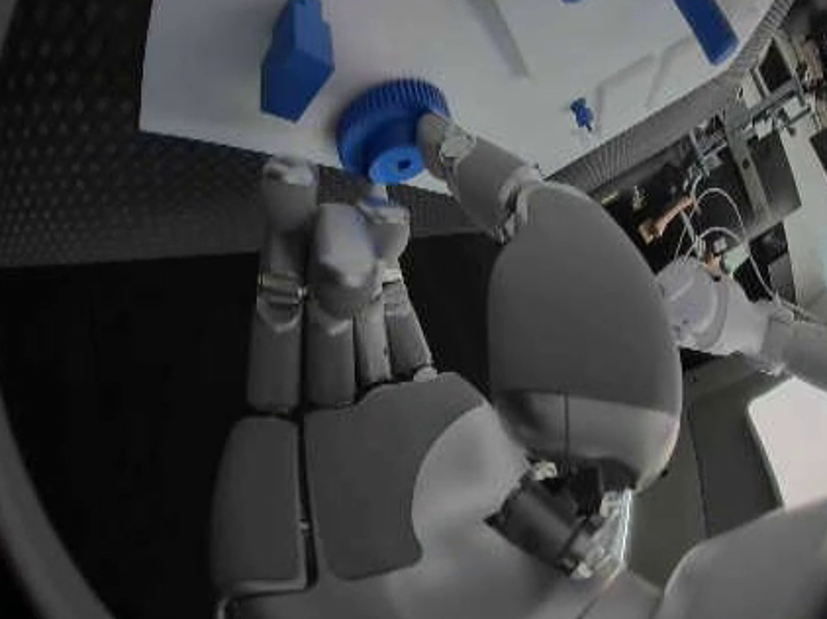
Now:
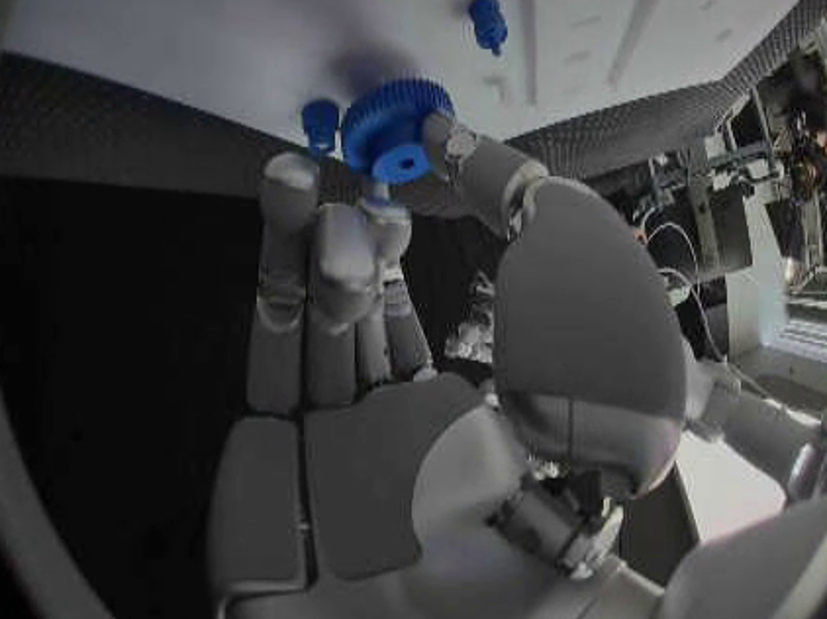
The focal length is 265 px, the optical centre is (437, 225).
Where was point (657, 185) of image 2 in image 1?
[700, 151]
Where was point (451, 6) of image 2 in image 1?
[562, 100]
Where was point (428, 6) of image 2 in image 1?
[552, 103]
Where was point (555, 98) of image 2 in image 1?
[611, 123]
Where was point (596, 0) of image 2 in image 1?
[634, 75]
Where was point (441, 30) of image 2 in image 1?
[555, 111]
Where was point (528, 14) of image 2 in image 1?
[599, 92]
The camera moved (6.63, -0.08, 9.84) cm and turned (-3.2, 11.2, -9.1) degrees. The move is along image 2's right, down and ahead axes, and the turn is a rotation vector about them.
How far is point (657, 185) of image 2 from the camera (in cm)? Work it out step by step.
In image 1: (700, 151)
Lens distortion: too large to triangulate
Estimated depth ≈ 84.3 cm
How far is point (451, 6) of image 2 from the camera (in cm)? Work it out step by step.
In image 1: (562, 100)
Lens distortion: too large to triangulate
Estimated depth ≈ 9.7 cm
